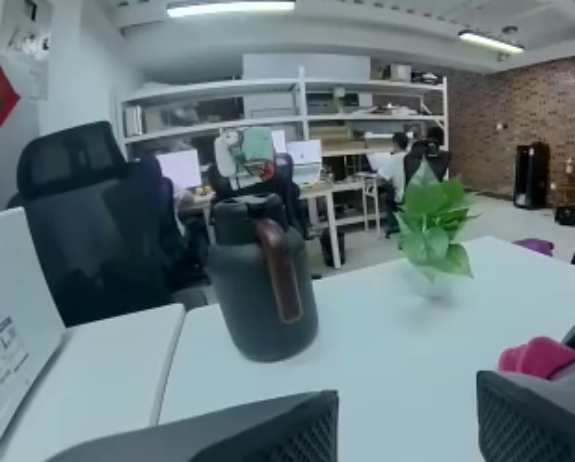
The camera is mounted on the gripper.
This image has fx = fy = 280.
From the viewpoint, pixel <348, 125> is farther than pixel <525, 328> by approximately 2868 millimetres.
From the viewpoint, pixel <255, 367> is farther than pixel <414, 252> by approximately 51 millimetres.
From the viewpoint, pixel <369, 224> is farther than pixel <466, 315> by approximately 2993 millimetres.
As the crow flies, pixel <414, 252> to pixel <255, 367> is 268 millimetres.
